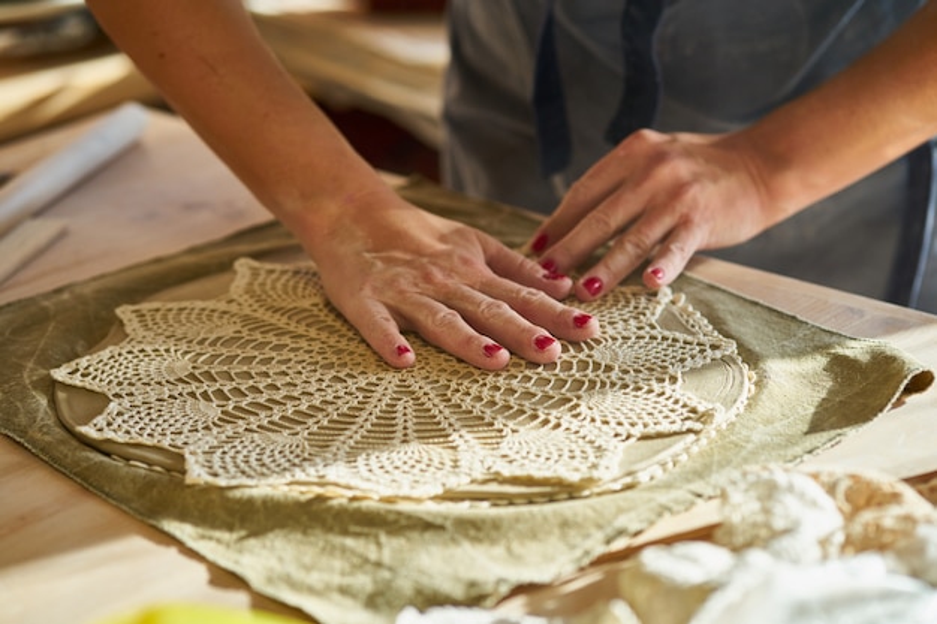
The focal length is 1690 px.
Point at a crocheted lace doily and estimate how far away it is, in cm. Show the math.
Location: (400, 421)
Edge pixels: (65, 391), (741, 403)
Apparent span = √((741 − 65)² + (403 − 391)²) = 676 px
True span ≈ 33.0 cm
Distance = focal length × true span ÷ apparent span = 1690 × 33.0 ÷ 676 = 82.5 cm
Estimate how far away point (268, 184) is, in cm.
98.2
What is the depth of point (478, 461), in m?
0.772
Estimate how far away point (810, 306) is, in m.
0.922
